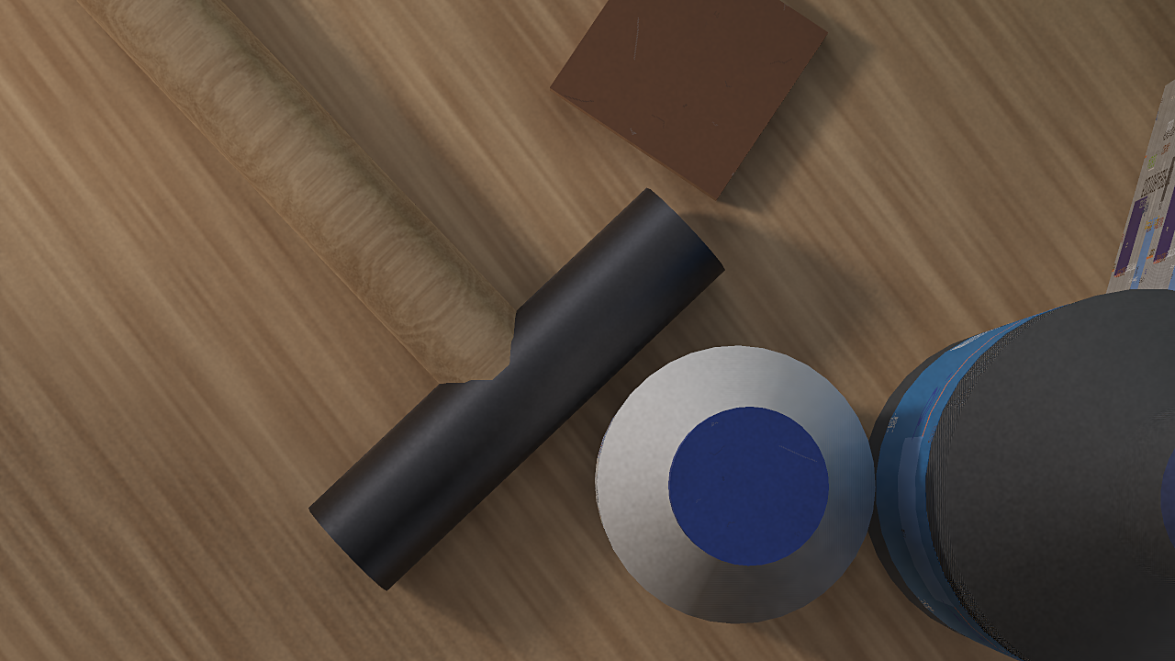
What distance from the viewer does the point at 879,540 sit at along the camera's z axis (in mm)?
785

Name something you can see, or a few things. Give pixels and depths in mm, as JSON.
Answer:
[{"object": "bottle", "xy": [735, 484], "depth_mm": 638}]

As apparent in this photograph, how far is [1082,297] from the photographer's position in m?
0.813

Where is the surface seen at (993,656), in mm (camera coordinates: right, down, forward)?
(97, 78, 809)

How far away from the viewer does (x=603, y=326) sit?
78.6 cm

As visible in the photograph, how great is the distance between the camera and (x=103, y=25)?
79.9 centimetres

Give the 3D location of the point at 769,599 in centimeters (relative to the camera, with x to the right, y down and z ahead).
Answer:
(3.7, 5.4, 67.9)

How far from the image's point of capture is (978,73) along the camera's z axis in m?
0.815

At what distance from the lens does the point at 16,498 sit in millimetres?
810

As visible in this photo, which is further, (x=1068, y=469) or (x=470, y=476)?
(x=470, y=476)

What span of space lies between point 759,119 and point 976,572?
0.213m

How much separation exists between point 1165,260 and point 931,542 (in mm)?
110

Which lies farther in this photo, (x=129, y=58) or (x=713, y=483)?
(x=129, y=58)

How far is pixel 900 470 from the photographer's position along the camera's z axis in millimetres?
713

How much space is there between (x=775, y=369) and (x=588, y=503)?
138 mm

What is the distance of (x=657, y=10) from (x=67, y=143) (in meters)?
0.146

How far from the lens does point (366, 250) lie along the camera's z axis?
78.8cm

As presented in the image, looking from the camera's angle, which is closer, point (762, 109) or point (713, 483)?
point (713, 483)
